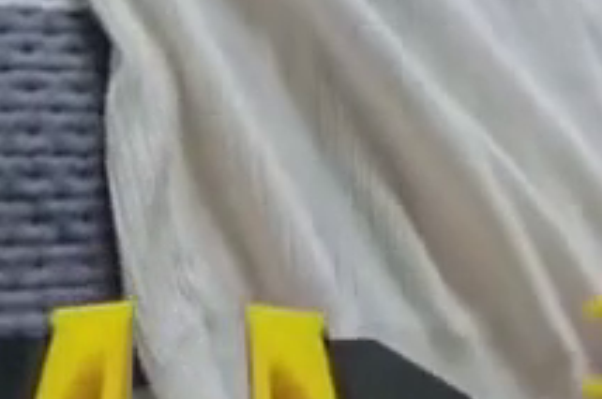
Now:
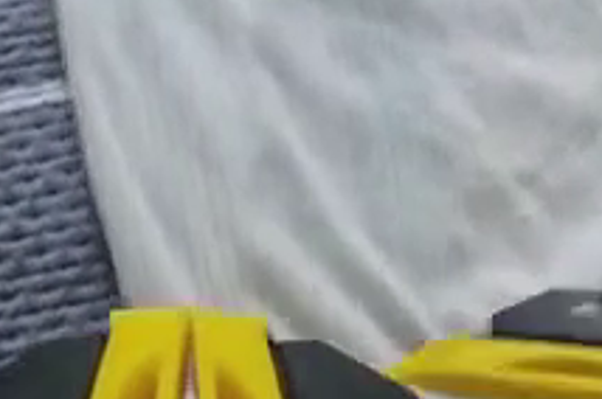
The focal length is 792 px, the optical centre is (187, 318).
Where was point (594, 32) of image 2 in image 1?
[572, 58]
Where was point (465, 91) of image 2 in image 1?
[429, 90]
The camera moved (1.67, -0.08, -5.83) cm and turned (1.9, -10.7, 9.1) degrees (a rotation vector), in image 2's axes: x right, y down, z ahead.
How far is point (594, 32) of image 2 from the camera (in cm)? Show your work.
In image 1: (572, 58)
Lens distortion: too large to triangulate
Depth by eye ≈ 42.7 cm
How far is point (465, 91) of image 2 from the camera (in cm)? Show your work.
In image 1: (429, 90)
Lens distortion: too large to triangulate
Depth by eye ≈ 40.0 cm
